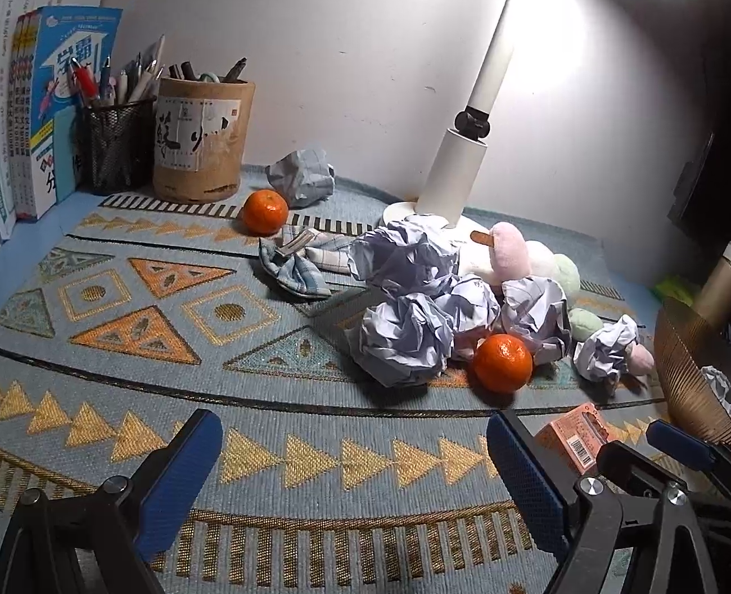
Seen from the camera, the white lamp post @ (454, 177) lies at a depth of 32.7 cm.
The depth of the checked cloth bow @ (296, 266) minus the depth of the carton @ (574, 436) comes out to 7.5 cm.
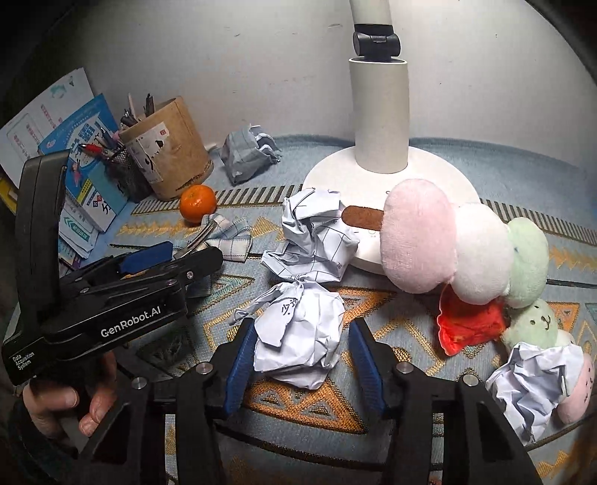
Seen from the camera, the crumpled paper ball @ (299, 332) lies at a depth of 9.5 cm.
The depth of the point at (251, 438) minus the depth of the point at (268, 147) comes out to -12.0 cm.
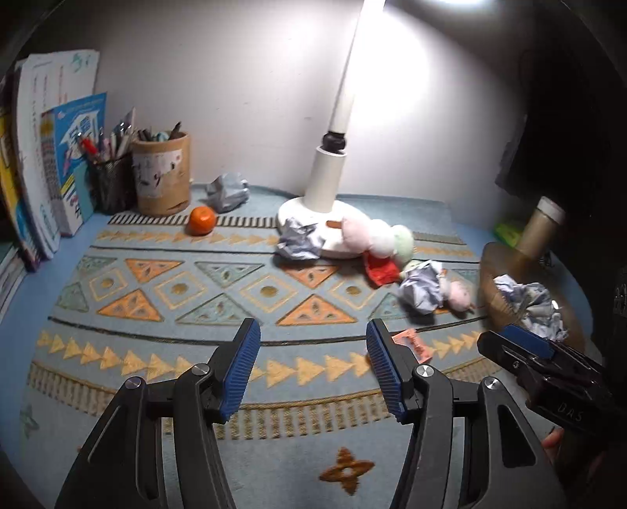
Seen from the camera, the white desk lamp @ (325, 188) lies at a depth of 35.6 cm.
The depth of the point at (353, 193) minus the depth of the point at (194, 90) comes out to 17.8 cm.
